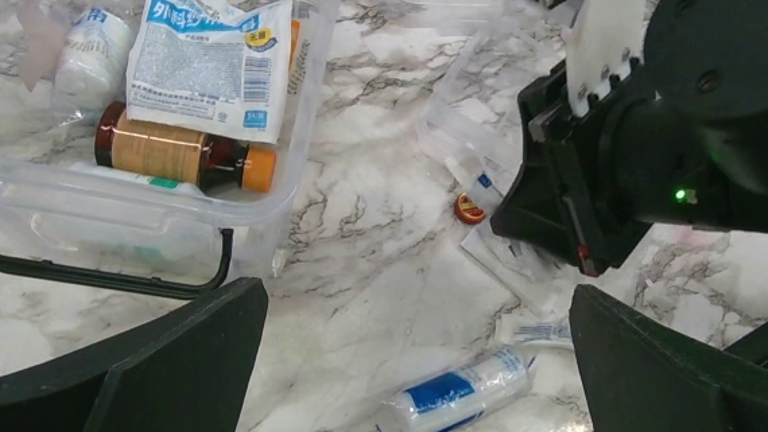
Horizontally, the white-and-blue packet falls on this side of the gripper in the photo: left
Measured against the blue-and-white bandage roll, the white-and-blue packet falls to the left in the image.
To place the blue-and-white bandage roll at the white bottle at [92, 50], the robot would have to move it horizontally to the left in the image.
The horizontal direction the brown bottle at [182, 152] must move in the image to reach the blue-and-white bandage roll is right.
